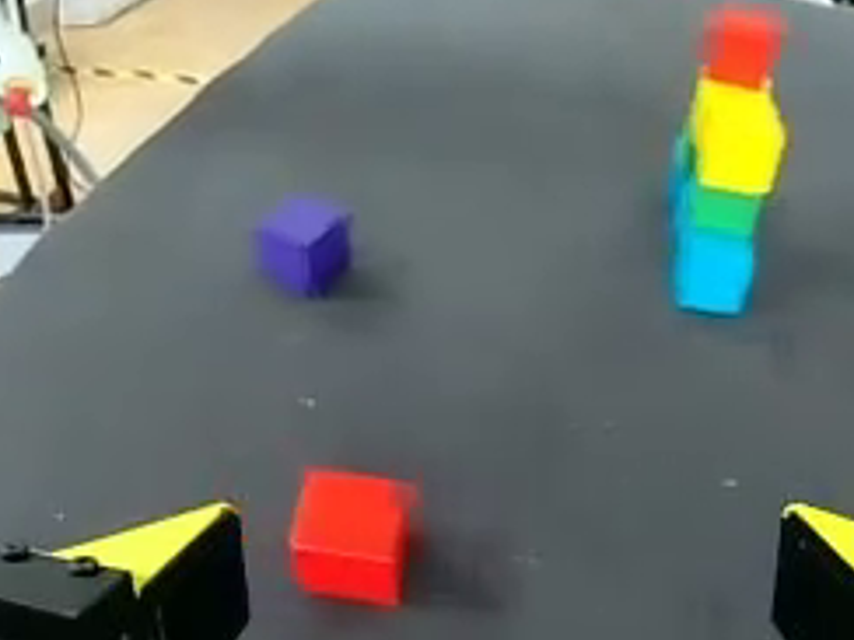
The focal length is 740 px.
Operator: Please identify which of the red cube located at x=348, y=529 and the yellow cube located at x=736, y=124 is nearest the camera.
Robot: the red cube
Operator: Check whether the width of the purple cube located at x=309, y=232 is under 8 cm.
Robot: yes
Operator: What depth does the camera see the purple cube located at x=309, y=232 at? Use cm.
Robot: about 31.1 cm
